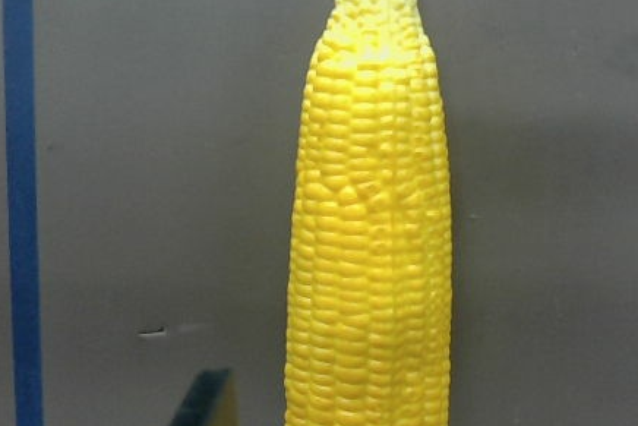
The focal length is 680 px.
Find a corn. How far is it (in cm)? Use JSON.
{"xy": [369, 302], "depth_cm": 18.6}
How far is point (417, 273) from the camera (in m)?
0.189
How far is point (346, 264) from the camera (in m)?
0.186
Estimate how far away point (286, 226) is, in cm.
22.9
